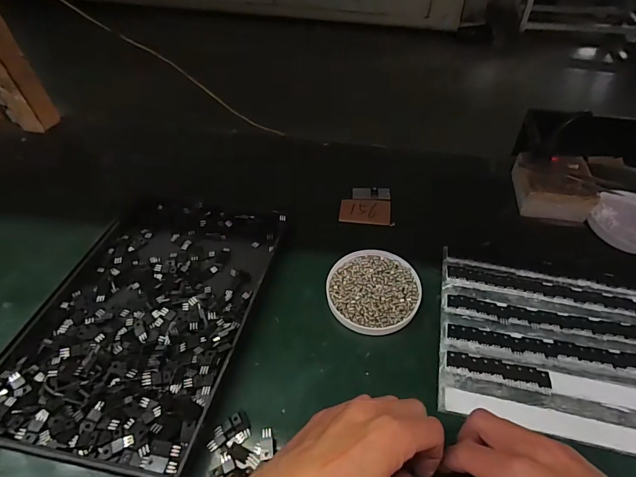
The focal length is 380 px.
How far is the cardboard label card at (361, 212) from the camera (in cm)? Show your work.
Opposite edges: (339, 209), (390, 213)
Real span ≈ 6.7 cm
Span in pixels = √((390 - 339)² + (213 - 209)²) = 51 px
Depth = focal length × real span / span in pixels = 380 × 6.7 / 51 = 49.9 cm
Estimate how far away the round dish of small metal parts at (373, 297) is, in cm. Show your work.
Opposite edges: (325, 292), (422, 292)
Real span ≈ 10.3 cm
Span in pixels = 422 - 325 = 97 px
Depth = focal length × real span / span in pixels = 380 × 10.3 / 97 = 40.4 cm
